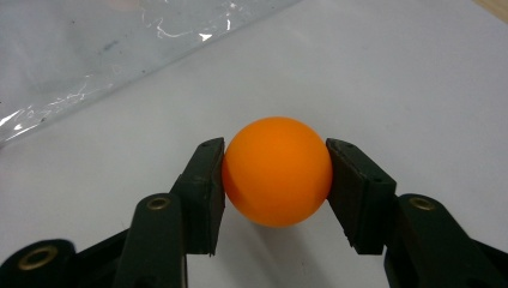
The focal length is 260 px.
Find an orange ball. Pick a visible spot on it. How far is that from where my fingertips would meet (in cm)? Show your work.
Where the fingertips would meet: at (274, 158), depth: about 11.2 cm
Orange ball: at (277, 162), depth: about 7.0 cm
Ahead = object depth - fingertip depth = 7.0 - 11.2 = -4.2 cm
Right of the fingertips: about -0.2 cm
Down from the fingertips: about -0.1 cm
Straight-line distance = sqrt(ahead^2 + right^2 + down^2) = sqrt((-4.2)^2 + (-0.2)^2 + (-0.1)^2) = 4.2 cm
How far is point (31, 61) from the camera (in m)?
0.169
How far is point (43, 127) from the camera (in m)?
0.151
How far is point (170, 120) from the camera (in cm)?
15.6
